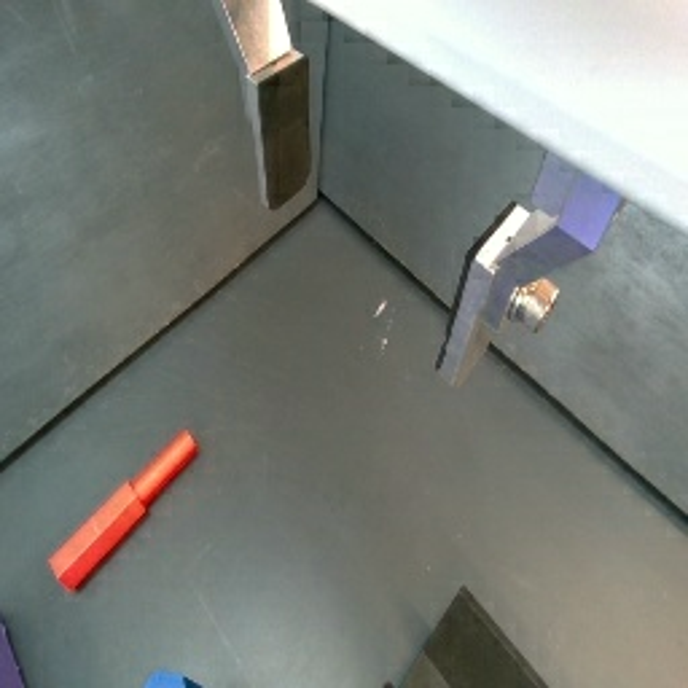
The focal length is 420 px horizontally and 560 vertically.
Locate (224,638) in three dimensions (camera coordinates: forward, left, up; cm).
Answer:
(25.7, 6.9, -13.5)

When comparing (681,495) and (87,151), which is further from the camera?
(87,151)

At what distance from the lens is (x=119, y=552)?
0.921 ft

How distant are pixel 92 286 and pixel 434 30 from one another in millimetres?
329

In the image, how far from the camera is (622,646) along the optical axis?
0.254 meters

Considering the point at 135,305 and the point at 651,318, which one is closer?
the point at 651,318

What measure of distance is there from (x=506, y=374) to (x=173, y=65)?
34.0 centimetres

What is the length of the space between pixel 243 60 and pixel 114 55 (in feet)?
0.909

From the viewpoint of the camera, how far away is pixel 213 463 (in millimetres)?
309

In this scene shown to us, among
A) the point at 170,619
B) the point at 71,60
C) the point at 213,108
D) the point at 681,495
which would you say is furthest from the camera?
the point at 213,108

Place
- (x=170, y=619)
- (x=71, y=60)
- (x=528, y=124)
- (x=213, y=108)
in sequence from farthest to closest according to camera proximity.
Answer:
(x=213, y=108) → (x=71, y=60) → (x=170, y=619) → (x=528, y=124)

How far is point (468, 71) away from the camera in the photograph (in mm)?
73

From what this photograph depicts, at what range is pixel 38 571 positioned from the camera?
27.5cm

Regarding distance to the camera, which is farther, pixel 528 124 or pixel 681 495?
pixel 681 495

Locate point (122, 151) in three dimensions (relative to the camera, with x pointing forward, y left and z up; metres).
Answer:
(0.336, 0.172, 0.118)

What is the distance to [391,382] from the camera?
1.119 ft

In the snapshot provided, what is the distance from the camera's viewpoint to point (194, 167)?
36.6 centimetres

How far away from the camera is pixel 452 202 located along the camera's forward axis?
13.77 inches

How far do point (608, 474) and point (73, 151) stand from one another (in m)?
0.439

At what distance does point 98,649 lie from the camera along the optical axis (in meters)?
0.254

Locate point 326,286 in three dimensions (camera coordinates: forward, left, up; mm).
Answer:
(388, 9, 42)

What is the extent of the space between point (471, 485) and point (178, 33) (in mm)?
362

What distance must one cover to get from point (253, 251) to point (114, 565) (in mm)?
227
